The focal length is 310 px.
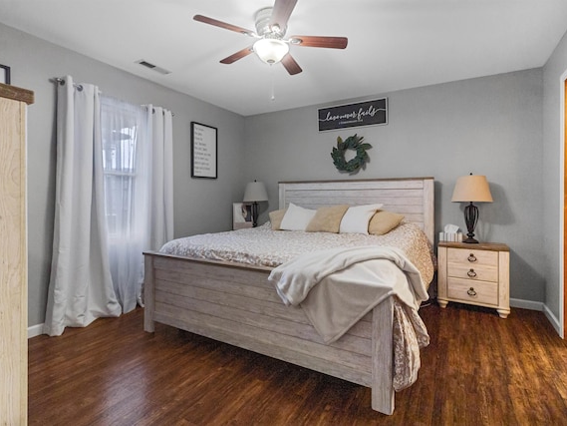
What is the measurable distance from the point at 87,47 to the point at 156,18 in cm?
88

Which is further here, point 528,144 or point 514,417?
point 528,144

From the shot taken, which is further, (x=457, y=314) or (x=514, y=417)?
(x=457, y=314)

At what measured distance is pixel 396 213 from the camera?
11.1ft

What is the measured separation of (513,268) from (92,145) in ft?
14.1

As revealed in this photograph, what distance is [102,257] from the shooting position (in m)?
2.93

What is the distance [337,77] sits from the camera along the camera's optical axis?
3.37 m

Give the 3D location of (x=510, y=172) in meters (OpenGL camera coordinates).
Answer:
(2.34, 0.42, -3.23)

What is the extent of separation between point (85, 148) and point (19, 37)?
911 millimetres

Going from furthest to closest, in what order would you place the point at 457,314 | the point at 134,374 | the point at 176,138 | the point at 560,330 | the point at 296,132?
the point at 296,132
the point at 176,138
the point at 457,314
the point at 560,330
the point at 134,374

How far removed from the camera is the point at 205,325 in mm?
2343

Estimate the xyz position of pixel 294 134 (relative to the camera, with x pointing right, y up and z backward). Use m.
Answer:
(0.16, 1.13, -4.51)

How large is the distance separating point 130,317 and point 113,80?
2320 millimetres

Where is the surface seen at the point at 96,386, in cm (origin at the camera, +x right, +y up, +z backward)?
(-112, -104, -188)

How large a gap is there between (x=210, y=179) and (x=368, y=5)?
9.31ft

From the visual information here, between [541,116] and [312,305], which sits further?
[541,116]

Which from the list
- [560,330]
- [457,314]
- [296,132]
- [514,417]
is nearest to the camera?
[514,417]

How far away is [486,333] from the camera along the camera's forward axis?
8.48ft

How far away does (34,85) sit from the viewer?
8.31 ft

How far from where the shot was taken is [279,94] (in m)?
3.93

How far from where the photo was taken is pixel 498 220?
130 inches

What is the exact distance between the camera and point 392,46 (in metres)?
2.70

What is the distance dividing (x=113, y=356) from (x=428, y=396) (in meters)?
2.10
